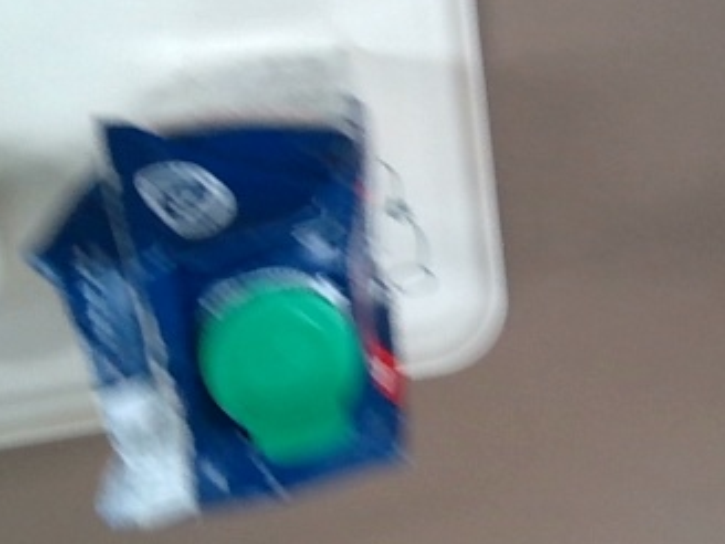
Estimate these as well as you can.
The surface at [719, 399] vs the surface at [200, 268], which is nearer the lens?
The surface at [200, 268].
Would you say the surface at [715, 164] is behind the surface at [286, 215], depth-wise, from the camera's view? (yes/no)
Yes.
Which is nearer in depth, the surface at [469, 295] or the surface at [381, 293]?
The surface at [381, 293].
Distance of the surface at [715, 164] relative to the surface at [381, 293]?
9.4in.
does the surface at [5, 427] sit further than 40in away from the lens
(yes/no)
No.
